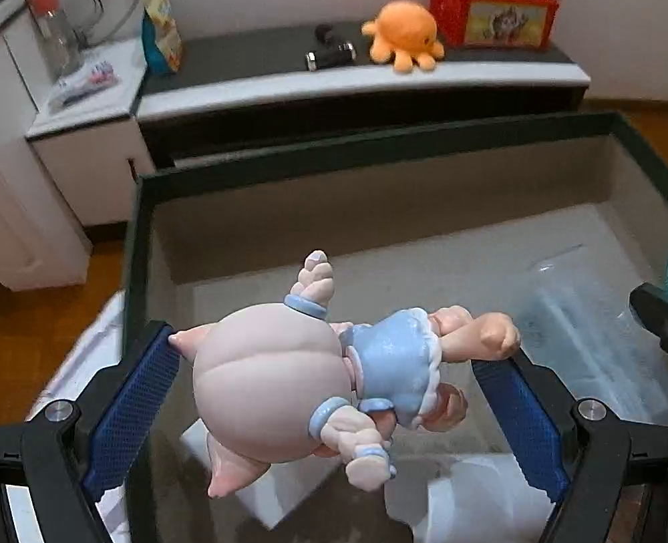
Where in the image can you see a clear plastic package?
(584, 334)

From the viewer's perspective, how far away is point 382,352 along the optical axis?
98 mm

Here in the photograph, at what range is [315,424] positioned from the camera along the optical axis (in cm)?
8.6

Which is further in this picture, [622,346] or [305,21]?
[305,21]

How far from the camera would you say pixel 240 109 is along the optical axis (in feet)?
2.69

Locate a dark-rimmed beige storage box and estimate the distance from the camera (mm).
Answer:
(371, 147), 186 mm

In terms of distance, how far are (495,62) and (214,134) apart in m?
0.72

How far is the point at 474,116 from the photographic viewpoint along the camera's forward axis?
37.46 inches

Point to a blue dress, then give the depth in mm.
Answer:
(396, 365), 96 mm

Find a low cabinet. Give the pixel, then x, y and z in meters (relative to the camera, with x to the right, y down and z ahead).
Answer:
[364,87], at (0.068, -0.392, 0.824)

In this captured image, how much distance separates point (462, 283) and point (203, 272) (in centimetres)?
13.1

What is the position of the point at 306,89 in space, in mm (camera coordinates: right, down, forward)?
(-58, -383, 810)

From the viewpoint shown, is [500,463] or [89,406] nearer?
[89,406]

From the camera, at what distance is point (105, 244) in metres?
1.10

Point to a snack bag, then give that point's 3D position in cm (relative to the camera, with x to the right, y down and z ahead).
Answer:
[161,37], at (-41.5, -54.9, 81.0)

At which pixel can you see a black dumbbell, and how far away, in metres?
[332,54], 0.837 metres

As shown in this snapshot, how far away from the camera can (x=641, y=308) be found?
12.8 cm

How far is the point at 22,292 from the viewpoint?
3.277 ft

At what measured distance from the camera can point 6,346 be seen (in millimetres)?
903

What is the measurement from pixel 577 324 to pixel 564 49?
5.069ft

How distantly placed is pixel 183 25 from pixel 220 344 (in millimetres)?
1164

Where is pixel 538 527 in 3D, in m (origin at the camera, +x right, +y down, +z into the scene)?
(0.063, 0.083, 0.099)
